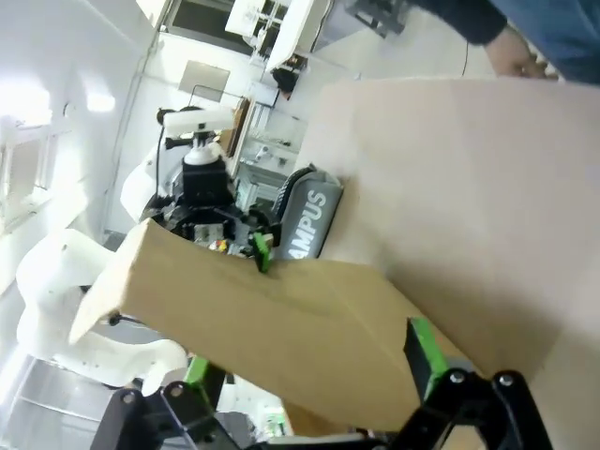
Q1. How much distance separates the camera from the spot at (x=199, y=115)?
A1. It's 339 mm away.

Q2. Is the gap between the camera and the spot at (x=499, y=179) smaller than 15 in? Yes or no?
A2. yes

